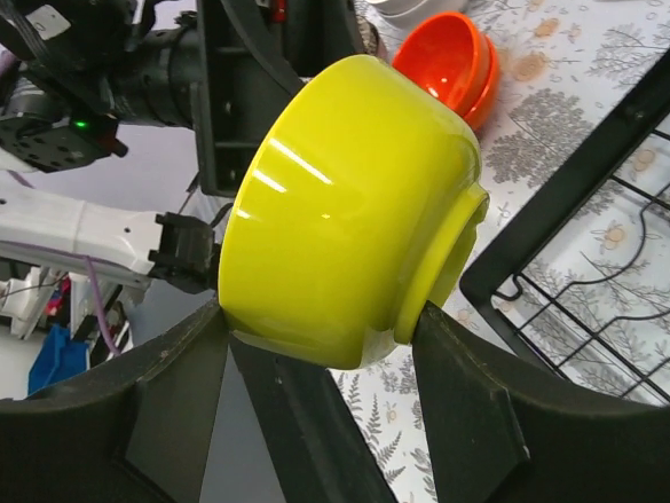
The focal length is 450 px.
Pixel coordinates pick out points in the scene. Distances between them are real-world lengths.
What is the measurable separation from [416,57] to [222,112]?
0.292 m

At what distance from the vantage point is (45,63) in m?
0.239

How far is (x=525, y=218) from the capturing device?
0.989ft

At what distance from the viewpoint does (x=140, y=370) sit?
0.275 feet

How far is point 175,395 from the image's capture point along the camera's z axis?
94 millimetres

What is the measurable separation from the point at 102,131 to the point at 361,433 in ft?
1.093

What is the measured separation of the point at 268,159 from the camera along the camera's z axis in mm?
117

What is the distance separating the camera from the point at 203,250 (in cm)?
54.8

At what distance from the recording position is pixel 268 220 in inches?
4.64

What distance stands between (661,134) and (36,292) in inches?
58.95

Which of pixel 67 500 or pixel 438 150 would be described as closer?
pixel 67 500

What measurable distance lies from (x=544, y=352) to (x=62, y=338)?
245.6cm

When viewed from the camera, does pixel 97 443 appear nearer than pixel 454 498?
Yes

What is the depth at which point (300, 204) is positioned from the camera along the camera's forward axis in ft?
0.382

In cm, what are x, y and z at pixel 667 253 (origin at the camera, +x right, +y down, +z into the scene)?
(21.6, 0.1, 29.4)

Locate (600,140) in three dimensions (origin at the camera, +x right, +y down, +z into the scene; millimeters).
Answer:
(167, -70, 283)

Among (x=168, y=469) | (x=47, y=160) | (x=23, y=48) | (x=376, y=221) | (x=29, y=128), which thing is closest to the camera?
(x=168, y=469)

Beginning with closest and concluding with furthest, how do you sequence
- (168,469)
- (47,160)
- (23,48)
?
(168,469) < (23,48) < (47,160)

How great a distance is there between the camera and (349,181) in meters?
0.116

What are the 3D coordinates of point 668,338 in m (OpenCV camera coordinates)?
(0.207, 0.054, 0.281)

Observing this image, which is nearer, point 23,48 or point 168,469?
point 168,469

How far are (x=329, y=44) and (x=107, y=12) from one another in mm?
121

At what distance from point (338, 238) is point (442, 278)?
5.1 centimetres
